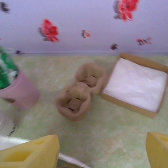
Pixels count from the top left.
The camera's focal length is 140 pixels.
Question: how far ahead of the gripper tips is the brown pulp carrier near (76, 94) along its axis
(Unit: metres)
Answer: 0.369

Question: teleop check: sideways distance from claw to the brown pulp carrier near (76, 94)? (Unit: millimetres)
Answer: 83 to the left

